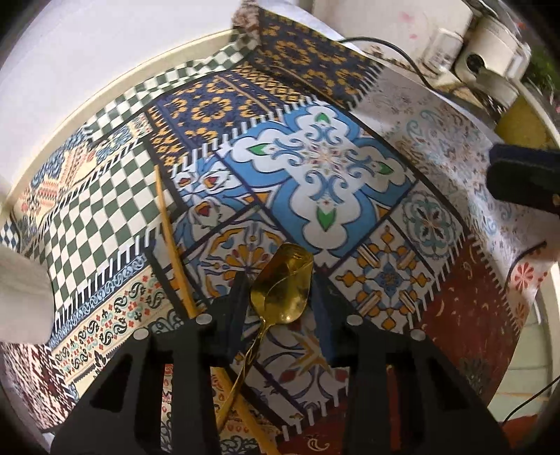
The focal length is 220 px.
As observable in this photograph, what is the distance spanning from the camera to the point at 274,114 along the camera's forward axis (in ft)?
0.619

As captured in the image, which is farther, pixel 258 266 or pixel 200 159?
pixel 200 159

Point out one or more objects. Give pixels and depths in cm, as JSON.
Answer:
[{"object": "patterned mat", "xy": [315, 165], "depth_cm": 16.4}, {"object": "gold spoon", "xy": [280, 291], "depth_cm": 12.1}, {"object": "wooden chopstick", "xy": [170, 231], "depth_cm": 13.6}]

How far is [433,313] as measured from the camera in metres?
0.123

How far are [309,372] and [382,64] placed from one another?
229 mm

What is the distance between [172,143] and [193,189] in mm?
63

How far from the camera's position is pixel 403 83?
5.20 inches

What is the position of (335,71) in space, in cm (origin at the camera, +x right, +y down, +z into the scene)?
(5.6, -15.9, 17.5)

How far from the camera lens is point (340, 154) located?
17.2 cm

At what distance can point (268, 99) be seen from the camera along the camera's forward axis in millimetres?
199

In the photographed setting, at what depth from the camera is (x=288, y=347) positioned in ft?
0.374

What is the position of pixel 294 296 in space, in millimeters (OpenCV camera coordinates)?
(8, 41, 119)

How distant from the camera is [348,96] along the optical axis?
0.653 ft

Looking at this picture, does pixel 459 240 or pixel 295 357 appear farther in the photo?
pixel 459 240

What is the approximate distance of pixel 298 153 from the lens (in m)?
0.167

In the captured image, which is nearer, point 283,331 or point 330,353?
point 330,353

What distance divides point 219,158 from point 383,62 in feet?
0.827

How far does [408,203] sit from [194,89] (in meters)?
0.261
